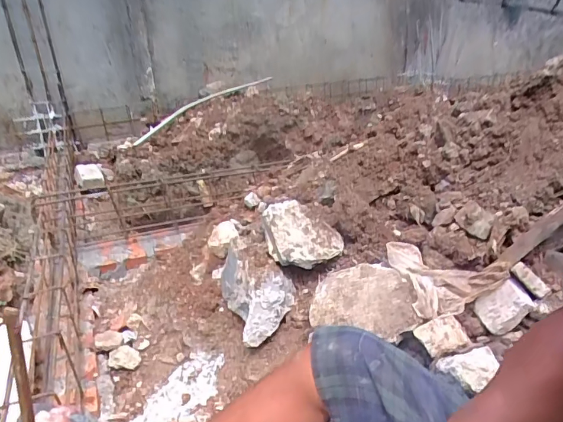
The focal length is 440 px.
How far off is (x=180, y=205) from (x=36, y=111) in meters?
1.283

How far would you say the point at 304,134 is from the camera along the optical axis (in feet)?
5.782

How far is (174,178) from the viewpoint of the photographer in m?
1.585

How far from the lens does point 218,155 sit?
1.716 meters

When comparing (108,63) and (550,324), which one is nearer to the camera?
(550,324)

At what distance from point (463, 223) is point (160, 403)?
73.4cm

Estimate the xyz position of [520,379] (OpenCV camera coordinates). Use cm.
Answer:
(21.4, 15.1, 39.5)

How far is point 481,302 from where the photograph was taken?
2.549 feet

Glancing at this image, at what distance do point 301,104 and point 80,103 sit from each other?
1.371m

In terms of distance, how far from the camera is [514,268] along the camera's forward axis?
0.753 m

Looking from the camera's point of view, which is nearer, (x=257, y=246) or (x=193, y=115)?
(x=257, y=246)

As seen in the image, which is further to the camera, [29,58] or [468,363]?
[29,58]

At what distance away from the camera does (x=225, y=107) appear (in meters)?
1.862

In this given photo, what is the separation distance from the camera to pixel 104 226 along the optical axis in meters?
1.618

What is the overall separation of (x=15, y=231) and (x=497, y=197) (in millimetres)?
1506

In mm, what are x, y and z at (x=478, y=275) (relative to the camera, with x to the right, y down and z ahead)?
(352, 115, 787)

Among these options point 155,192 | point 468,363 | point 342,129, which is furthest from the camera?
point 342,129

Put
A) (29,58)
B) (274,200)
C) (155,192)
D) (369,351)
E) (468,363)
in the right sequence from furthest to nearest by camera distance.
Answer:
(29,58) > (155,192) > (274,200) > (468,363) > (369,351)

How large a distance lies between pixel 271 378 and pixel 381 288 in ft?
0.914

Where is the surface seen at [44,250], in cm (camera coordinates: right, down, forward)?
(-77.2, 12.8, 143.6)

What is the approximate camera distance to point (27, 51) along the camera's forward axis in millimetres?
2186

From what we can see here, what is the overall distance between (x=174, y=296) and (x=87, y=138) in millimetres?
1723

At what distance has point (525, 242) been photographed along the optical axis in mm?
751
